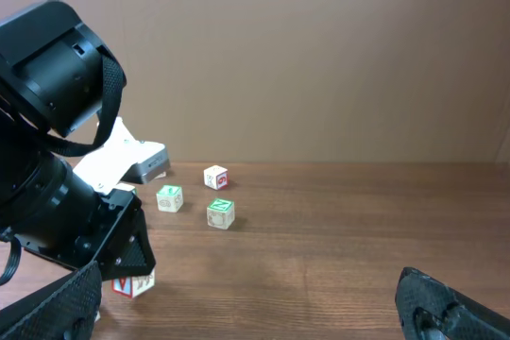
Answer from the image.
I need to line up with the cube at x=221, y=208. How far sideways (centimetres)?

left by 4.0 cm

How much more forward travel do the fingers need to be level with the cube at x=221, y=208 (centimetres)?

29.1 cm

